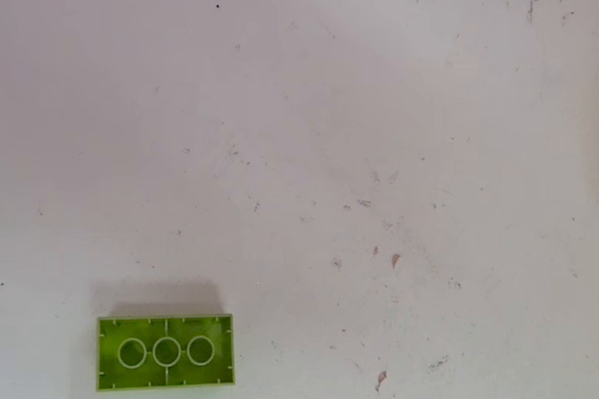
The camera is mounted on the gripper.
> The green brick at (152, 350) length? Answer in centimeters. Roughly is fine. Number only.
6
